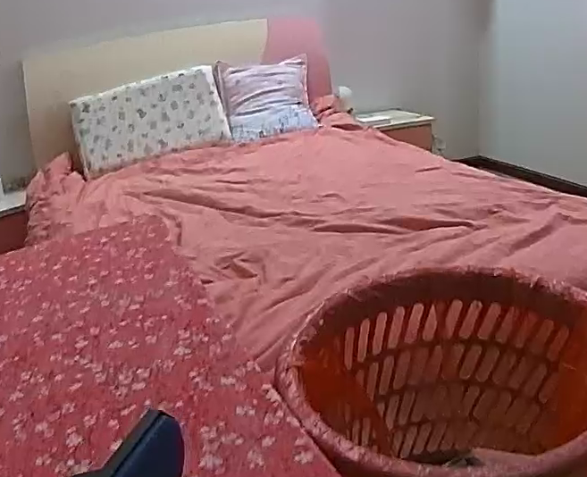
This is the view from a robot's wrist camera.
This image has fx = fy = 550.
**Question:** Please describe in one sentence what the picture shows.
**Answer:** The picture shows a bed with pinkish covers and two patterned pillows against a headboard, with a slotted basket and a floral-patterned surface in the foreground.

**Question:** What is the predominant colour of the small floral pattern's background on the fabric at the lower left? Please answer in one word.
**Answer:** Red

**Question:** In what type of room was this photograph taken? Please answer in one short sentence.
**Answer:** The photograph was taken in a bedroom.

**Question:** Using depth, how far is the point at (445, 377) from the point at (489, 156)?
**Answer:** ~3.1 meters

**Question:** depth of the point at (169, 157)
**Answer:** ~2.3 meters

